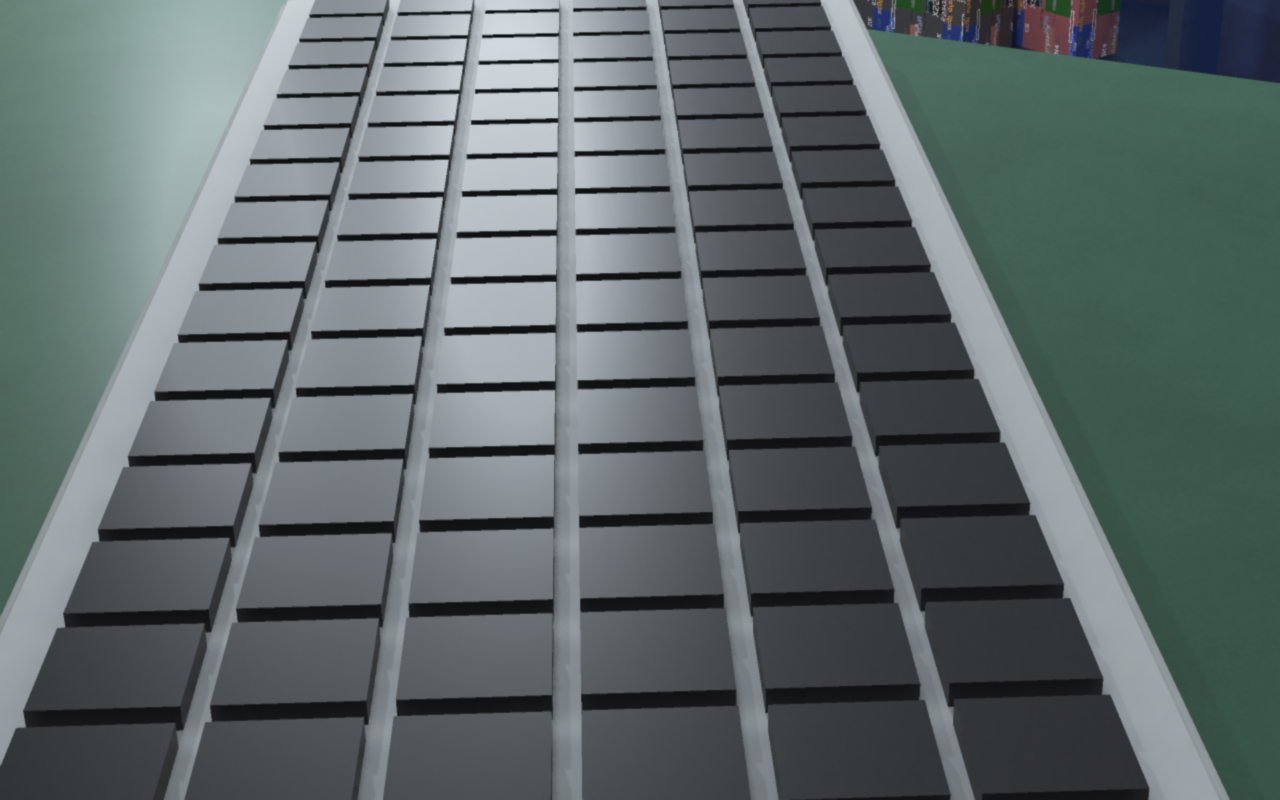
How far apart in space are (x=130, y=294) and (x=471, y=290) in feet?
0.25

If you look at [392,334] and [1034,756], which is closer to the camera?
[1034,756]

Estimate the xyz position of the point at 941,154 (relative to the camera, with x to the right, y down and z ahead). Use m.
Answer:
(0.060, -0.049, 0.417)

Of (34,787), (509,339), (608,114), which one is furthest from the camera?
(608,114)

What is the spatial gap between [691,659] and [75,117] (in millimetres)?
272

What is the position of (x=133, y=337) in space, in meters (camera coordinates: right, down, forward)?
(-0.074, -0.009, 0.308)

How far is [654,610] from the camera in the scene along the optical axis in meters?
0.23

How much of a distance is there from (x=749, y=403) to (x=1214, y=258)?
126mm

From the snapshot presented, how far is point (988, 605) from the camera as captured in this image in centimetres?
23.0

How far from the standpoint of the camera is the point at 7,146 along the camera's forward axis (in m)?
0.43

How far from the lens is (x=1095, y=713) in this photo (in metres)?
0.21

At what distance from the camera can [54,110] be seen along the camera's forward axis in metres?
0.45

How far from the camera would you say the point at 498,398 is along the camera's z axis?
0.28 metres

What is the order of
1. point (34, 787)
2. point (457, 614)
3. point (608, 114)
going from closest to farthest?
point (34, 787)
point (457, 614)
point (608, 114)

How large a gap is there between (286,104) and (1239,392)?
0.18 meters

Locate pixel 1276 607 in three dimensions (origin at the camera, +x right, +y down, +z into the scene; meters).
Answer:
(0.079, 0.026, 0.261)

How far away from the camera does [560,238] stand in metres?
0.34

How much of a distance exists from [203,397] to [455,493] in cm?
4.8

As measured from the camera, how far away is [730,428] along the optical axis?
0.27 m

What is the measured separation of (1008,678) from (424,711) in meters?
0.06

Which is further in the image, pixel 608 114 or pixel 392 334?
pixel 608 114

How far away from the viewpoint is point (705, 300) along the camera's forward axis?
30.9 centimetres

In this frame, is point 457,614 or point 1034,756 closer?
point 1034,756
